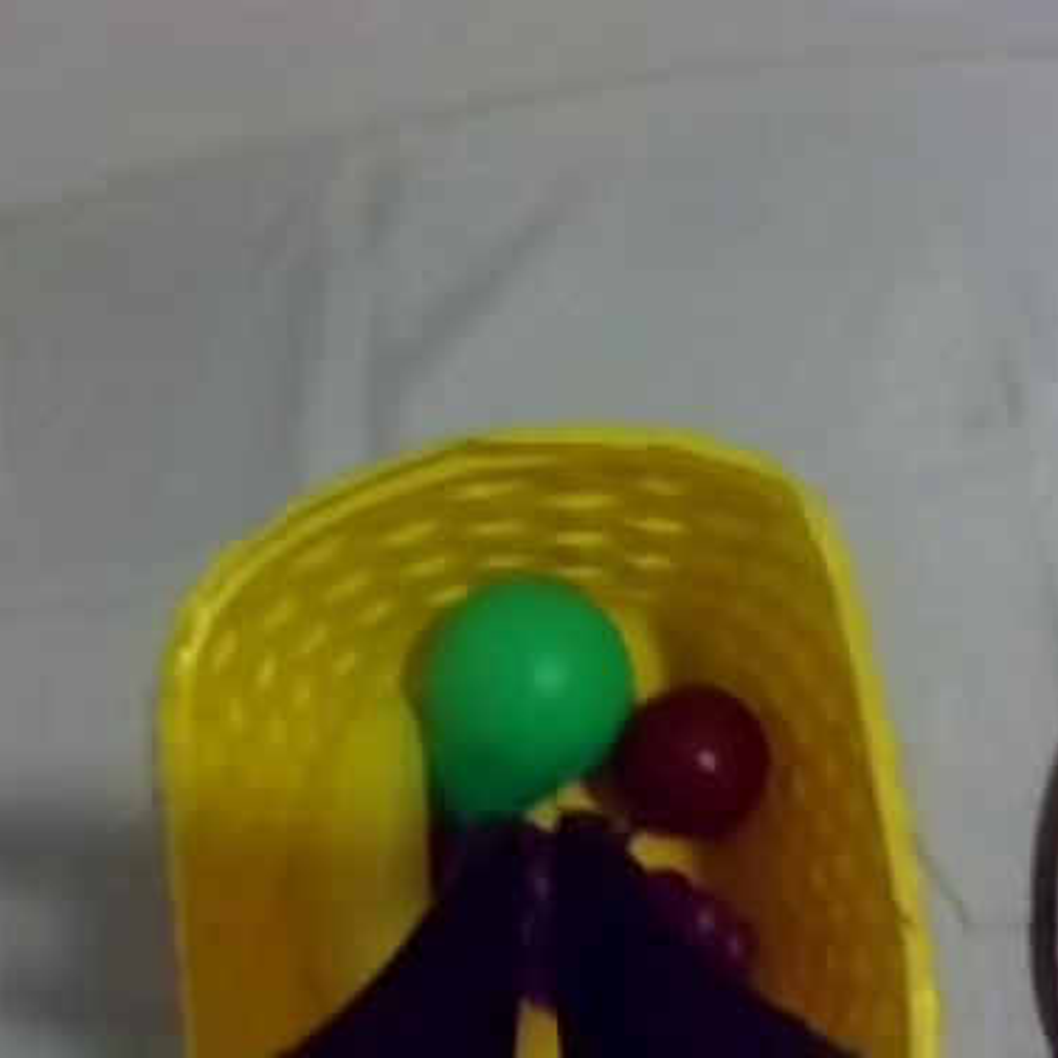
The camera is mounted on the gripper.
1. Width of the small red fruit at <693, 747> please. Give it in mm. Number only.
49
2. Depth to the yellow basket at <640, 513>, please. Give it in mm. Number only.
332
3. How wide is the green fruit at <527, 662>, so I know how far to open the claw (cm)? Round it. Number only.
7
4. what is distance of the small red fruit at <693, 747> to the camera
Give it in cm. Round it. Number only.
33
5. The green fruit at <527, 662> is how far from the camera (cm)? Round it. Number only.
33
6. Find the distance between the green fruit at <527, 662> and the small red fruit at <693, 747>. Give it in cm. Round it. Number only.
6
